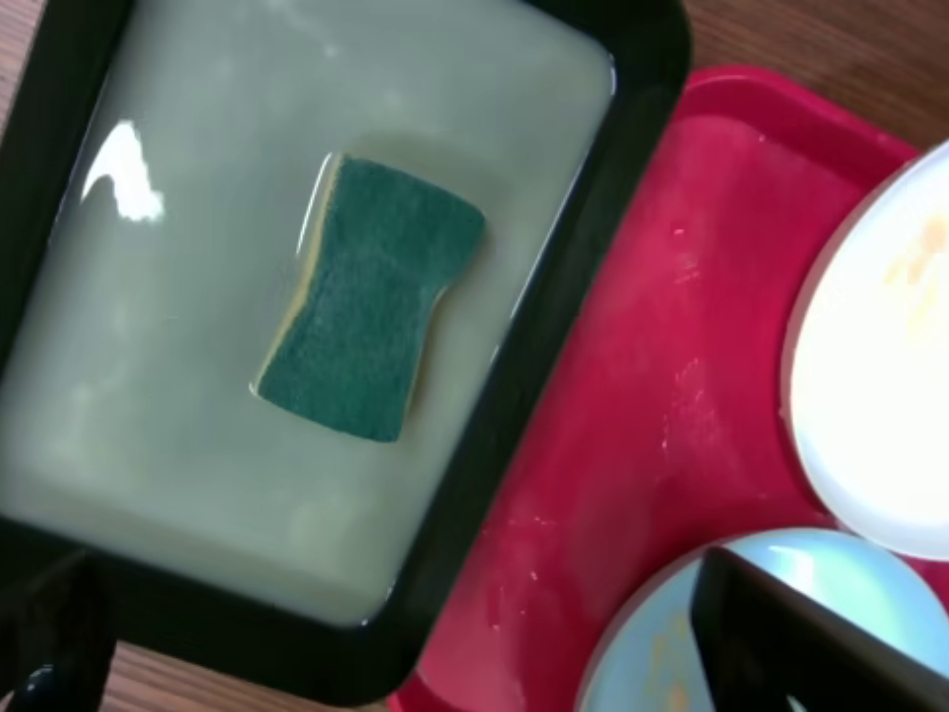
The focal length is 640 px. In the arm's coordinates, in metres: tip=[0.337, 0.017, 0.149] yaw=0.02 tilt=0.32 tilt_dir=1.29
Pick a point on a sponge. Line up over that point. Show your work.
Sponge: at (394, 234)
Spot straight below the gripper: (363, 399)
Gap right in the picture ≈ 0.010 m
Gap up in the picture ≈ 0.057 m
Picture right, in the arm's axes = (cos(yaw), sin(yaw)) = (cos(0.02), sin(0.02)) = (1.000, 0.020)
Picture up, in the arm's axes = (-sin(yaw), cos(yaw)) = (-0.020, 1.000)
Move = gap right · picture right + gap up · picture up = 0.010 · (1.000, 0.020) + 0.057 · (-0.020, 1.000) = (0.009, 0.057) m
Goal = tip + move = (0.337, 0.017) + (0.009, 0.057) = (0.346, 0.074) m
Distance to move = √(0.009² + 0.057²) = 0.058 m
Lined up already (within 0.02 m)? 0.058 ≥ 0.02, so no
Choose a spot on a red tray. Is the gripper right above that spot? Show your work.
Red tray: at (653, 471)
Spot straight below the gripper: (363, 399)
Gap right in the picture ≈ 0.125 m
Gap up in the picture ≈ -0.040 m
Picture right, in the arm's axes = (cos(yaw), sin(yaw)) = (cos(0.02), sin(0.02)) = (1.000, 0.020)
Picture up, in the arm's axes = (-sin(yaw), cos(yaw)) = (-0.020, 1.000)
Move = gap right · picture right + gap up · picture up = 0.125 · (1.000, 0.020) + (-0.040) · (-0.020, 1.000) = (0.126, -0.037) m
Goal = tip + move = (0.337, 0.017) + (0.126, -0.037) = (0.463, -0.020) m
Distance to move = √(0.126² + (-0.037)²) = 0.131 m
Lined up (within 0.02 m)? 0.131 ≥ 0.02, so no
